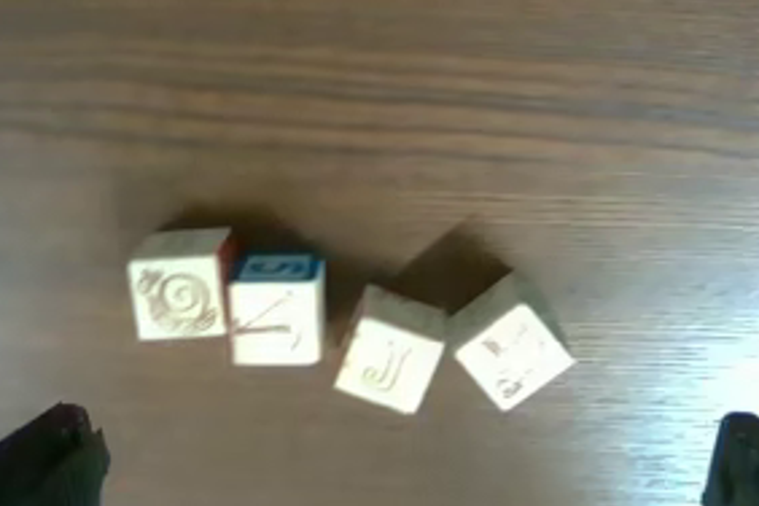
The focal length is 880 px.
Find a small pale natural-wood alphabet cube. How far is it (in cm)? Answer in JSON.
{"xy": [396, 340], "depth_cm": 29.8}
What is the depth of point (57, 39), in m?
0.309
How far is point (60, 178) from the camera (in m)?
0.320
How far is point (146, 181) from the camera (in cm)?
31.9
